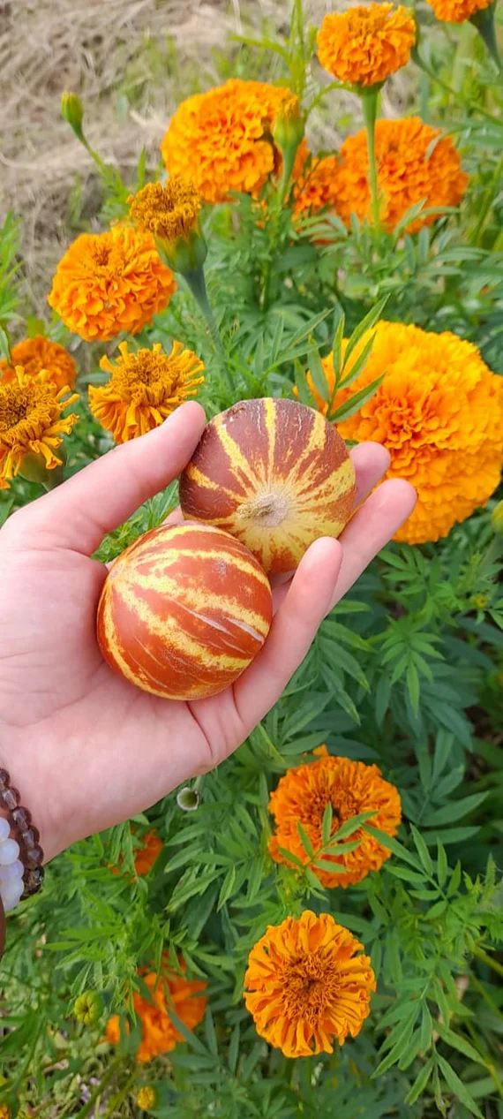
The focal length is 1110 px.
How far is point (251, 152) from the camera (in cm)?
49.5
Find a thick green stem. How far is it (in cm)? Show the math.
Position in the image: (371, 147)
Opposite edges: (369, 89), (378, 230)
Apparent size = √((378 - 369)² + (230 - 89)²) = 141 px
Real size ≈ 6.2 cm
Depth = focal length × real size / apparent size = 1110 × 6.2 / 141 = 48.8 cm
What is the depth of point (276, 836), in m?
0.433
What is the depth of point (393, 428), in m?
0.436
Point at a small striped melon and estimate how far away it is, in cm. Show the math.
Position in the image: (184, 612)
Opposite edges: (124, 677), (243, 545)
Apparent size = √((243 - 124)² + (677 - 545)²) = 178 px
Real size ≈ 6.0 cm
Depth = focal length × real size / apparent size = 1110 × 6.0 / 178 = 37.4 cm
